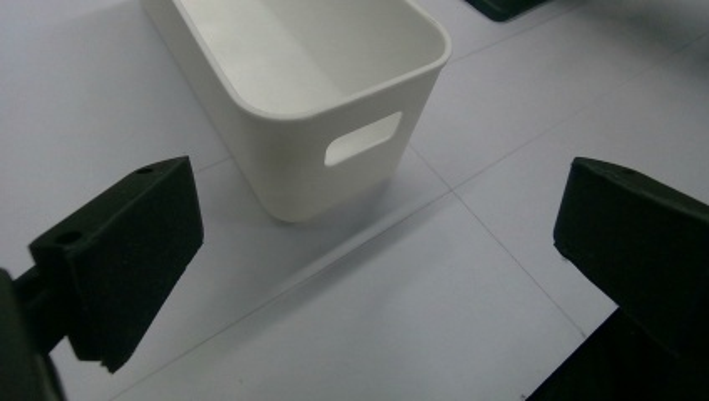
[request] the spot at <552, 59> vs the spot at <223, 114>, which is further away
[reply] the spot at <552, 59>
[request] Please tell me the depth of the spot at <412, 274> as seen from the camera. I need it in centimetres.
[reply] 20 centimeters
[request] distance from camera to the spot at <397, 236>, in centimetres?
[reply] 21 centimeters
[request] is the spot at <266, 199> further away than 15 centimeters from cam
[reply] yes
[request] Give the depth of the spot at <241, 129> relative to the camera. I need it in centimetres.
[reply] 15 centimeters
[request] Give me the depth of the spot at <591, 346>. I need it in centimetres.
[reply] 19 centimeters
